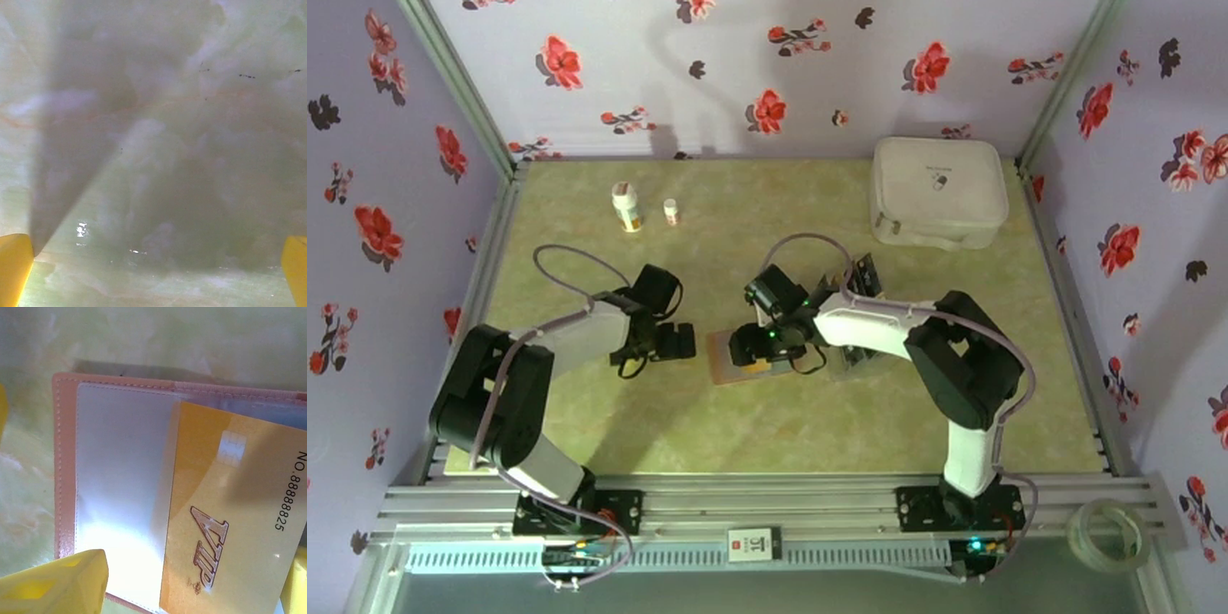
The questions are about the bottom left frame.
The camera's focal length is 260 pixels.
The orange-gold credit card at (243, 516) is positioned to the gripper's right.
